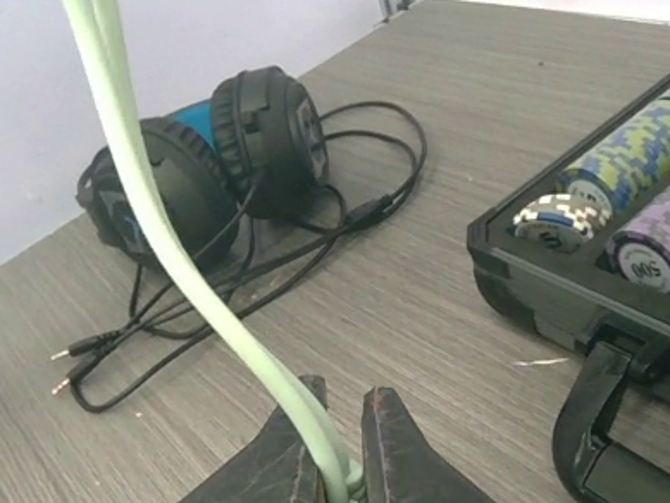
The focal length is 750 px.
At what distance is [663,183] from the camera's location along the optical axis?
0.34m

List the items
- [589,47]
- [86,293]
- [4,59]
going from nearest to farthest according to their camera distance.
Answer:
[86,293], [589,47], [4,59]

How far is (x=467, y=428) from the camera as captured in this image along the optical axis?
0.34 meters

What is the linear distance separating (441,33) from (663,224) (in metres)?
0.45

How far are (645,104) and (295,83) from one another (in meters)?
0.22

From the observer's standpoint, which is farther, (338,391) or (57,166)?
(57,166)

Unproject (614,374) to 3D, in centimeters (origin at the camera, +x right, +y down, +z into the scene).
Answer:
(11.0, 4.8, 28.5)

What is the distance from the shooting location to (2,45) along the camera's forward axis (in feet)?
2.13

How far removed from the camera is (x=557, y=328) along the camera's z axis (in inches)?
13.27

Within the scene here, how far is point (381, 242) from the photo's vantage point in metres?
0.47

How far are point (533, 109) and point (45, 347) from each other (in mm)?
379

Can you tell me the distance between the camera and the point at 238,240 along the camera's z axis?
521mm

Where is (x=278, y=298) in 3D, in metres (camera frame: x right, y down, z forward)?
(-0.034, 0.030, 0.463)

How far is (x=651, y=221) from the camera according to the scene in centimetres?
30.4

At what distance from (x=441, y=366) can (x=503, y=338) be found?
35 millimetres

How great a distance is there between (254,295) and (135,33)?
0.36 m

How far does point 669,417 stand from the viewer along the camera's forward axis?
1.007ft

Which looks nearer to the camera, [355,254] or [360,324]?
[360,324]

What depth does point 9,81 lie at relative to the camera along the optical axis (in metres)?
0.66

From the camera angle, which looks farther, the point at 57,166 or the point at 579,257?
the point at 57,166

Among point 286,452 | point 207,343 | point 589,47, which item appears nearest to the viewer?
point 286,452

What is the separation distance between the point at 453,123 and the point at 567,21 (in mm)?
167

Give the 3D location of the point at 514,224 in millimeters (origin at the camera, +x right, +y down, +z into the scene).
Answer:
(85, -12, 352)
